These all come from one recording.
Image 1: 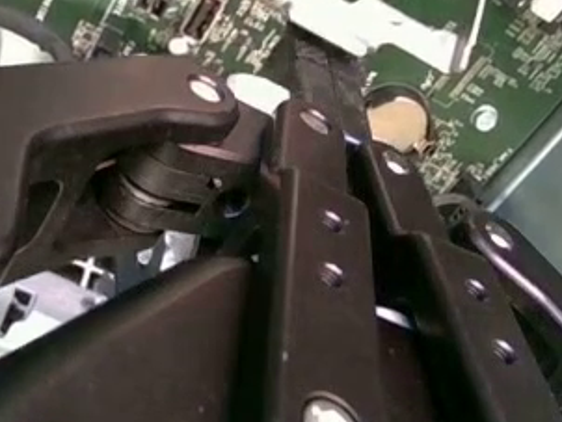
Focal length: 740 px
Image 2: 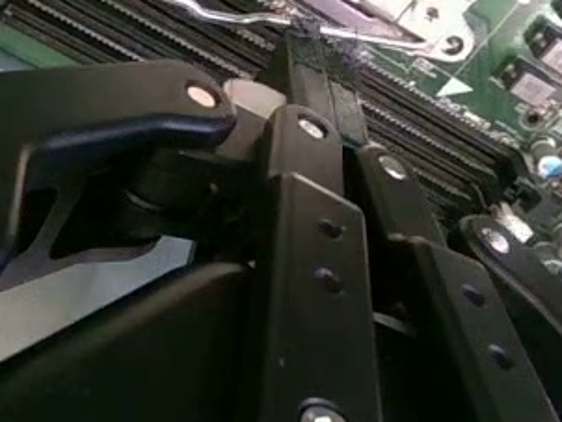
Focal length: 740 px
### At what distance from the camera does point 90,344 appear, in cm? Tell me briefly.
Maybe 7.0 cm.

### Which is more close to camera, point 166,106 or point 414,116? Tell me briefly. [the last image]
Looks like point 166,106.

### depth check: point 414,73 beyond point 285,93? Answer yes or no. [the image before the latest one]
yes

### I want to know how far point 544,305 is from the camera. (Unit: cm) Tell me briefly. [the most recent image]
Roughly 10.9 cm from the viewpoint.

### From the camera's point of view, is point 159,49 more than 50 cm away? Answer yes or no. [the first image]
no

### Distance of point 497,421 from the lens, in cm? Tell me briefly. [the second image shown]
7.6 cm or so.

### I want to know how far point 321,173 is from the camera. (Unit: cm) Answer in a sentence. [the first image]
The depth is 11.0 cm.

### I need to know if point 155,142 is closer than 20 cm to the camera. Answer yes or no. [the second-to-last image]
yes

